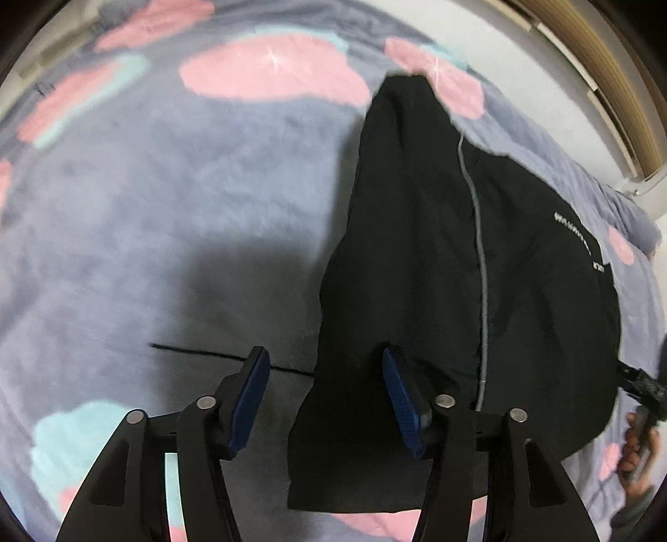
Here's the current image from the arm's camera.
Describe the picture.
A black garment with a grey zip lies on a soft grey-blue blanket with pink and mint patches, with black gripper jaws in the foreground and a hand at the right edge.
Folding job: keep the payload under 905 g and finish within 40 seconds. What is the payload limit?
905 g
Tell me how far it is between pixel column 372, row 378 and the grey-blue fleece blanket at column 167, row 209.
I'd say 14.6 cm.
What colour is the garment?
Black
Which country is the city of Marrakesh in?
Marrakesh is in Morocco.
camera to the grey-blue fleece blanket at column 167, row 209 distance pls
It's about 12.5 cm away.
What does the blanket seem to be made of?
Soft, fleecy fabric
